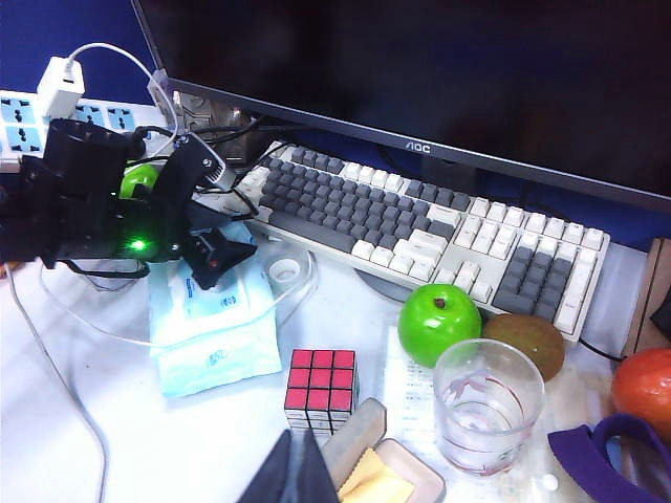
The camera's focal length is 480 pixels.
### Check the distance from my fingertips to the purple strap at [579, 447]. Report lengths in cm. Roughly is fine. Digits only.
33

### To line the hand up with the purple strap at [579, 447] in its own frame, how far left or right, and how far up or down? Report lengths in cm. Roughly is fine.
right by 18, down by 23

